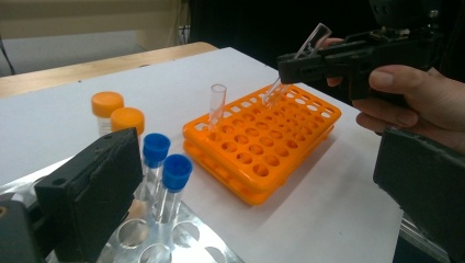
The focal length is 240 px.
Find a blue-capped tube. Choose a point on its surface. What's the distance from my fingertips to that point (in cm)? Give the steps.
Where the fingertips would meet: at (253, 135), depth ~ 11.2 cm
Blue-capped tube: at (178, 163), depth ~ 13.6 cm
Ahead = object depth - fingertip depth = 13.6 - 11.2 = 2.4 cm
Right of the fingertips ~ -4.1 cm
Down from the fingertips ~ 1.6 cm
Straight-line distance = sqrt(ahead**2 + right**2 + down**2) = sqrt(2.4**2 + (-4.1)**2 + 1.6**2) = 5.0 cm
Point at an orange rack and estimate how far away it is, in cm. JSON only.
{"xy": [267, 139], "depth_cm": 29.7}
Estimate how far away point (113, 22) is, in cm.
151.1
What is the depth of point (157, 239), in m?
0.151
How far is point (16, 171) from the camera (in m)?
0.248
